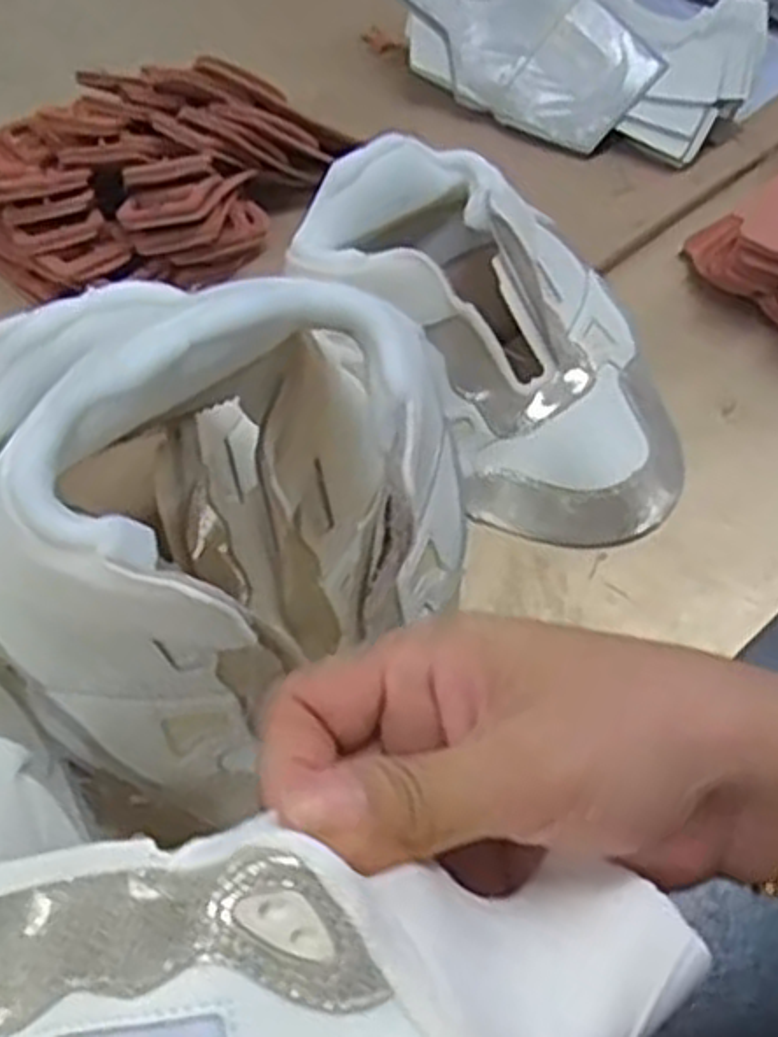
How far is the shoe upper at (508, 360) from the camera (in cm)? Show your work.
Edges: (357, 147), (645, 535)
True span ≈ 23.9 cm
Span in the image = √((645 - 357)² + (535 - 147)²) = 483 px
Focal length ≈ 1140 px
Distance = focal length · true span / span in the image = 1140 · 23.9 / 483 = 56.4 cm
